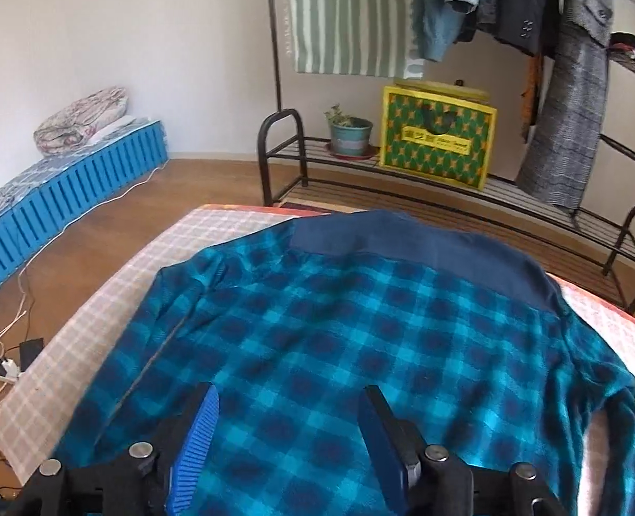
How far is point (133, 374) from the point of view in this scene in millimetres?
307

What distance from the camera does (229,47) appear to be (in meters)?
1.369

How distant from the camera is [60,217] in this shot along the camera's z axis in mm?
1297

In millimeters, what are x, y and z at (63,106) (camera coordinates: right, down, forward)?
(-1934, -1323, 1745)

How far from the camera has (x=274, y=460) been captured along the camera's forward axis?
0.228 metres

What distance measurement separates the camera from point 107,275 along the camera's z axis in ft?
3.278

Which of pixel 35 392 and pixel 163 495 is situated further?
pixel 35 392

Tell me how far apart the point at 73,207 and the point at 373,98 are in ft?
5.241

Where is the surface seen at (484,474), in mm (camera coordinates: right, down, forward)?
(47, 55, 63)

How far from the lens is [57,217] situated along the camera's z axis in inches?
50.23

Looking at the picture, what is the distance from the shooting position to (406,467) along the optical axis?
2.53 inches

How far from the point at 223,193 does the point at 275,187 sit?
25.3cm

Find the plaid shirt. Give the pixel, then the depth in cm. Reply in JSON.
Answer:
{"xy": [334, 360], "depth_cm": 31.3}

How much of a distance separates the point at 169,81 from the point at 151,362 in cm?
192.7

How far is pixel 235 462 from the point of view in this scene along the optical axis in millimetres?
228

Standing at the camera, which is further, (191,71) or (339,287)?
(191,71)

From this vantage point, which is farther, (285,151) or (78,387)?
(285,151)

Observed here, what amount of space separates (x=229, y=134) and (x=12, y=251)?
1356 mm

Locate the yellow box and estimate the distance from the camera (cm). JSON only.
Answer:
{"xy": [436, 137], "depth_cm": 86.0}
